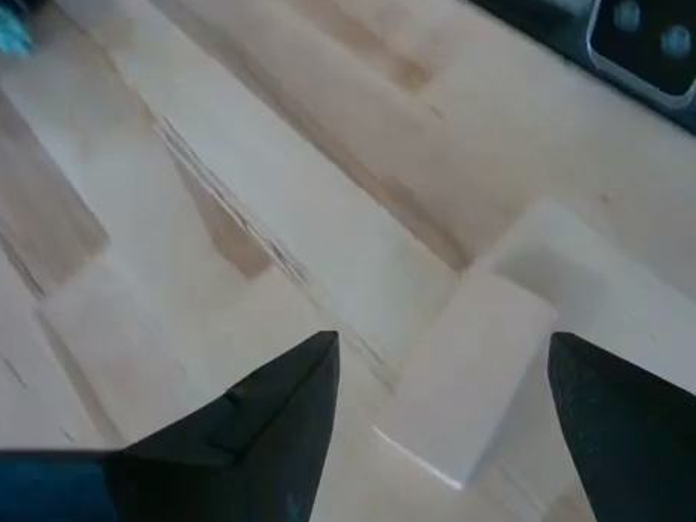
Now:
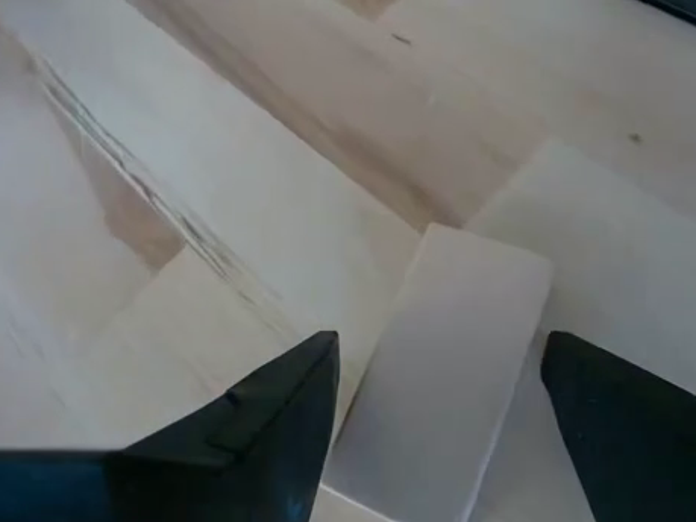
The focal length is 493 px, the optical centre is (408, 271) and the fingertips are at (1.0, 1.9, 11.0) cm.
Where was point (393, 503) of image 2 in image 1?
[425, 449]
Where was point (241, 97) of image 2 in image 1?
[314, 152]
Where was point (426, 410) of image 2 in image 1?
[449, 390]
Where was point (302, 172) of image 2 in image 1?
[360, 213]
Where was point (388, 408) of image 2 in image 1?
[421, 391]
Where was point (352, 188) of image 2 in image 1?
[398, 229]
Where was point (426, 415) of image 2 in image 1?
[449, 393]
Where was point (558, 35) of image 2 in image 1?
[553, 116]
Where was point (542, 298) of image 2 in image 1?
[544, 332]
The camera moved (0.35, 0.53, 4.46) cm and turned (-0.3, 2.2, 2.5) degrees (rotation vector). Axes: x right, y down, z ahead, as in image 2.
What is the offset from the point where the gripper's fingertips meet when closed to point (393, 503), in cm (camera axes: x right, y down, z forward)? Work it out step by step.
Same point in image 1: (425, 449)
Lens distortion: small
Corrected for the turn = (425, 449) rotated by (0.3, -2.2, -2.5) degrees = (414, 445)
Shift in y = 445 - 503 = -58 px
Pixels from centre = 445 - 271 = 174 px
Depth = (focal length * move down - pixels from centre * move ahead) / shift = (493 * 0.53 - 174 * 4.46) / (-58) = (261.29 - 776.04) / (-58) = -514.75 / (-58) = 8.9 cm
Right of the camera = (x - centre x) * depth / focal length = (393 - 408) * 8.9 / 493 = -0.3 cm
Down from the camera = (y - centre y) * depth / focal length = (503 - 271) * 8.9 / 493 = 4.2 cm
From the fingertips = (right, down, depth) - fingertips = (-0.3, 4.2, 8.9) - (1.0, 1.9, 11.0) = (-1.3, 2.3, -2.1) cm
Between the fingers? maybe
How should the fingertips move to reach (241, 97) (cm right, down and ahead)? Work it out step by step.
Same point in image 1: (314, 152)
Lens distortion: small
Corrected for the turn = (314, 152) rotated by (0.3, -2.2, -2.5) degrees = (289, 153)
Shift in y = 153 - 97 = 56 px
Pixels from centre = 153 - 271 = -118 px
Depth = (focal length * move down - pixels from centre * move ahead) / shift = (493 * 0.53 - (-118) * 4.46) / 56 = (261.29 - (-526.28)) / 56 = 787.57 / 56 = 14.1 cm
Right of the camera = (x - centre x) * depth / focal length = (241 - 408) * 14.1 / 493 = -4.8 cm
Down from the camera = (y - centre y) * depth / focal length = (97 - 271) * 14.1 / 493 = -5.0 cm
From the fingertips = (right, down, depth) - fingertips = (-4.8, -5.0, 14.1) - (1.0, 1.9, 11.0) = (-5.8, -6.9, 3.1) cm
Between the fingers? no
